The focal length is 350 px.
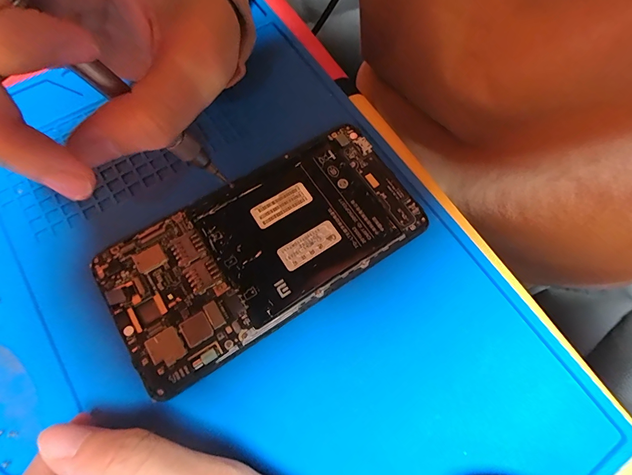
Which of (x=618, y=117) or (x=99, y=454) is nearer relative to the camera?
(x=99, y=454)

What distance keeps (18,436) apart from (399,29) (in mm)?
353

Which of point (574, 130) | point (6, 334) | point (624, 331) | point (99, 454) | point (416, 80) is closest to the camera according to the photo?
point (99, 454)

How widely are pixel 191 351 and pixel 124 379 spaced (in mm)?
32

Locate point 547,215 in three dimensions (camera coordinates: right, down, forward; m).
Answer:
(0.133, -0.013, 0.199)

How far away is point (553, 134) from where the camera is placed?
21.3 centimetres

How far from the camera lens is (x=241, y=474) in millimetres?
107

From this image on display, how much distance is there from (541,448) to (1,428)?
22.2 centimetres

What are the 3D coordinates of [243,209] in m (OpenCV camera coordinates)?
(-0.036, -0.014, 0.173)

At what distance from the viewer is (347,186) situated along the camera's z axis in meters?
0.180

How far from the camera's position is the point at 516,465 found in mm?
143

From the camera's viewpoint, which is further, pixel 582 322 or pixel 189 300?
pixel 582 322

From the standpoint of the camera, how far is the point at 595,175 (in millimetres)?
180

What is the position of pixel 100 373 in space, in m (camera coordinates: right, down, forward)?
(-0.092, 0.058, 0.149)

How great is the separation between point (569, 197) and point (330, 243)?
13.4 centimetres

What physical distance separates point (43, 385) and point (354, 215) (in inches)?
6.11

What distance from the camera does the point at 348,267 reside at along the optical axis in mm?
163

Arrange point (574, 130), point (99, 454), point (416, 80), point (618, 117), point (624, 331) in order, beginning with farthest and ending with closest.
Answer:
point (624, 331) → point (416, 80) → point (574, 130) → point (618, 117) → point (99, 454)

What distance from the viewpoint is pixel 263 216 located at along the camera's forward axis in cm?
17.2

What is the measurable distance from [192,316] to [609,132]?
23.1cm

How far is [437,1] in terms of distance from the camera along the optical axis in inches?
9.47

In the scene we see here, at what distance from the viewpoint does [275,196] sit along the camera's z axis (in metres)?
0.176

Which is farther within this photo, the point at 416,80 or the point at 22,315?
the point at 416,80
